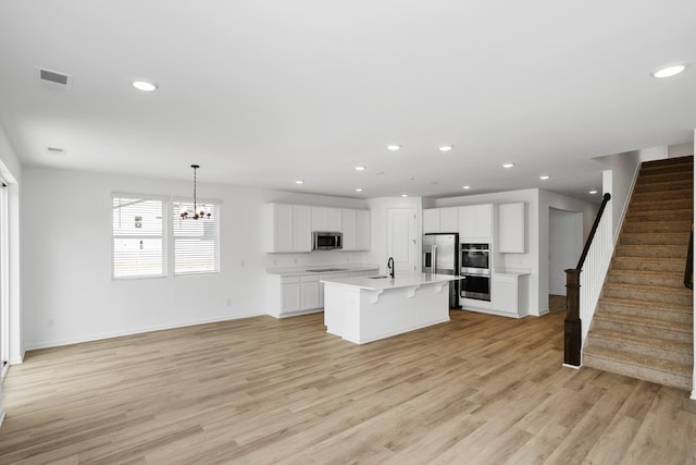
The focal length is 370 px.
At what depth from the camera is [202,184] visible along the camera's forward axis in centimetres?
662

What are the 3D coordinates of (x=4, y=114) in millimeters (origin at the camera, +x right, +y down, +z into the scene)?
(-2733, -936, 2977)

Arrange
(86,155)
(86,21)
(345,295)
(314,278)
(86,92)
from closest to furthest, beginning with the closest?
1. (86,21)
2. (86,92)
3. (86,155)
4. (345,295)
5. (314,278)

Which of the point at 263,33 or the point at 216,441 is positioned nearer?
the point at 263,33

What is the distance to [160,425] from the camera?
119 inches

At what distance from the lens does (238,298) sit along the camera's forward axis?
23.2ft

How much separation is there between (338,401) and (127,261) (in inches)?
173

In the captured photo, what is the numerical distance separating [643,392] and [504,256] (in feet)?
14.0

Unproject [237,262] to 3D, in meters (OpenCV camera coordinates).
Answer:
(-2.08, 0.57, 7.05)

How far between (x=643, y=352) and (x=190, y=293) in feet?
21.1

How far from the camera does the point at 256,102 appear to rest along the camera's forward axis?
2.76 metres

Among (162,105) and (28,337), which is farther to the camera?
(28,337)

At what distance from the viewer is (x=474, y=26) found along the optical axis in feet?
5.83

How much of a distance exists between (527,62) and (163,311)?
6.21 meters

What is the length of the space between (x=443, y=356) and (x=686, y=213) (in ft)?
13.3

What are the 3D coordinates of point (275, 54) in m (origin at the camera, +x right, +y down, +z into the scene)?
(-0.40, -0.97, 2.05)

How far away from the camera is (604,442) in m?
2.73

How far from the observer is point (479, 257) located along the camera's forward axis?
7.56m

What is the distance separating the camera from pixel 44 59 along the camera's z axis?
208cm

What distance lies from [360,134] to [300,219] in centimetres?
423

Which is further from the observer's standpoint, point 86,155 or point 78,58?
point 86,155

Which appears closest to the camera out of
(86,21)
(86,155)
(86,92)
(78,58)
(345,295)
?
(86,21)

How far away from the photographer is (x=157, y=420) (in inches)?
122
